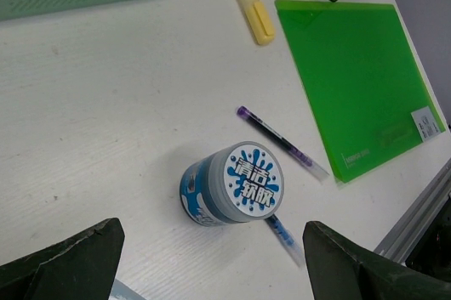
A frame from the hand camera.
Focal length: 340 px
Q: If this image loads line by line from the top down, which of the blue-white jar or the blue pen located at (287, 240) appears on screen first?
A: The blue-white jar
Q: If things can only be pushed leftward in the camera's view, which of the purple pen located at (319, 173) or the blue-white jar should be pushed to widen the gap between them?
A: The blue-white jar
Q: Suppose the purple pen located at (319, 173) is rotated so it points at the blue-white jar. Does it then point right or left in the camera's view?
A: Left
Q: For a loop over y counting down from height-1 in top-left-origin pixel coordinates, which is reached first, the purple pen located at (319, 173) or the blue pen located at (287, 240)?
A: The blue pen
